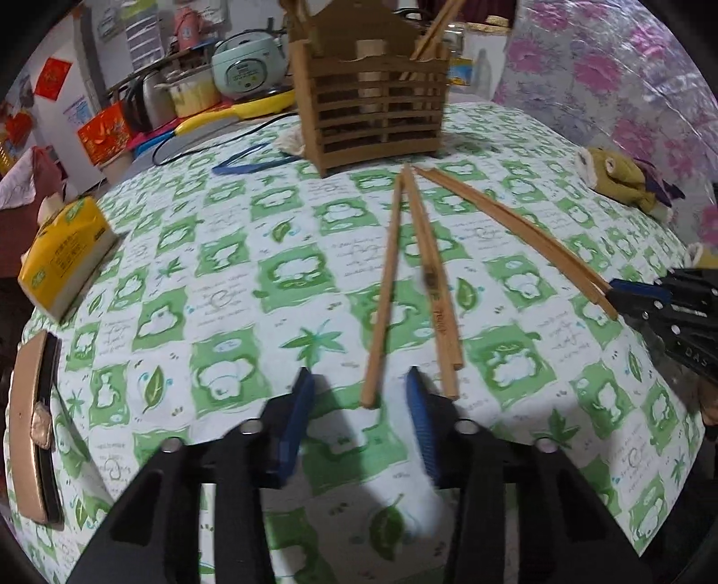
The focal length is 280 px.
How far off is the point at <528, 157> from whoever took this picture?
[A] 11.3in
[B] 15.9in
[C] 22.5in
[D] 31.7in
A
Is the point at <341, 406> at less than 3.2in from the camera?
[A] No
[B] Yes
A
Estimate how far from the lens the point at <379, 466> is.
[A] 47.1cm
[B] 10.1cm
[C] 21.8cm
B
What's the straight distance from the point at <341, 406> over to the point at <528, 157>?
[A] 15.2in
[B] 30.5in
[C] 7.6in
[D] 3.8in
A
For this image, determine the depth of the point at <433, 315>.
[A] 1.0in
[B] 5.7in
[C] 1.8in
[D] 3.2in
B
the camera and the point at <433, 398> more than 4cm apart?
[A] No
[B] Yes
B
